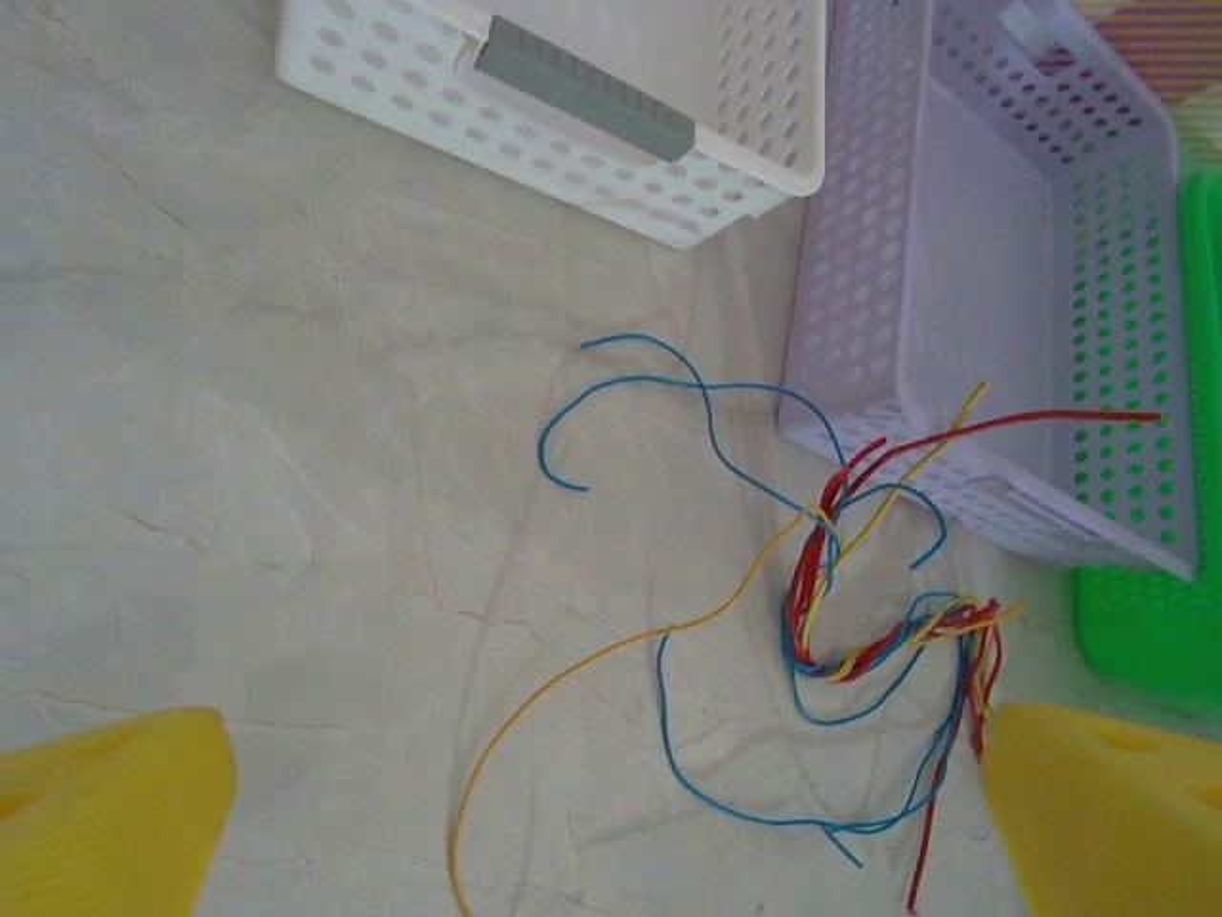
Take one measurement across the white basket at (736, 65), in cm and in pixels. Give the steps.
Real size ≈ 17.7 cm
Edges: (379, 124), (821, 124)
Size in pixels = 821 - 379 = 442 px
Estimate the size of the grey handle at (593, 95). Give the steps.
Real size ≈ 7.8 cm
Edges: (487, 42), (692, 145)
Size in pixels = √((692 - 487)² + (145 - 42)²) = 229 px
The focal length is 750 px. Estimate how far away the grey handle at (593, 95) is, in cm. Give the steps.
Distance = focal length × real size / size in pixels = 750 × 7.8 / 229 = 25.5 cm
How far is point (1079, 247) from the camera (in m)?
0.533
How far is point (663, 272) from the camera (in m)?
0.357
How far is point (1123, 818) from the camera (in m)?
0.070
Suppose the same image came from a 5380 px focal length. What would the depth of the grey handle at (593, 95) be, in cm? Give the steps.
Distance = focal length × real size / size in pixels = 5380 × 7.8 / 229 = 183.2 cm
